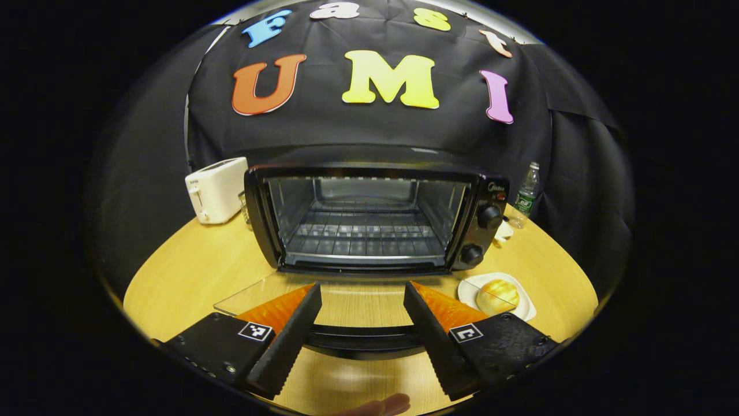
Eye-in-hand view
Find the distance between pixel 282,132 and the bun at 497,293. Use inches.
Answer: Roughly 27.4 inches.
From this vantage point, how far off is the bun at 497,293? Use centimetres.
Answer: Roughly 17.7 centimetres.
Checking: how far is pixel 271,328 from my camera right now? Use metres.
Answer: Roughly 0.067 metres.
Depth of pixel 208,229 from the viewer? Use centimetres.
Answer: Roughly 34.6 centimetres.
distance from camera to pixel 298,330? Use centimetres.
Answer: Roughly 8.3 centimetres.
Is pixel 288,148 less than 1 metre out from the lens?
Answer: Yes.
